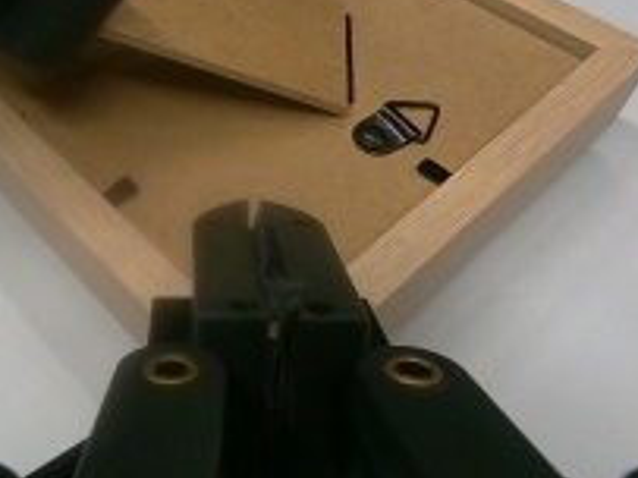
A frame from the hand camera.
Out of pixel x=133, y=382 and pixel x=165, y=246, which one is the farther away? Format: JSON -> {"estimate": "pixel x=165, y=246"}
Please estimate how far pixel x=265, y=259 lies from pixel x=165, y=246. I need it in millimetres. Format: JSON -> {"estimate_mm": 36}
What depth would a depth sensor at the camera report for pixel x=554, y=23? I need it in millimetres. Format: JSON -> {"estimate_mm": 162}
Does pixel x=114, y=180 or pixel x=570, y=322 sit farther from the camera? Format: JSON -> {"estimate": "pixel x=570, y=322"}
Length of the straight line joining pixel x=133, y=382 and pixel x=554, y=23? I need it in millimetres. Format: JSON -> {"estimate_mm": 133}
From where this photo was taken, how far away is pixel x=265, y=259? I need it in millimetres. Format: JSON -> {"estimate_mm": 87}
Quick check: how far is pixel x=570, y=322 from pixel x=130, y=404? I need it in millimetres. Format: JSON -> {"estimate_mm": 114}
Depth reading at pixel x=130, y=404? I need it in millimetres. Format: JSON -> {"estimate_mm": 65}
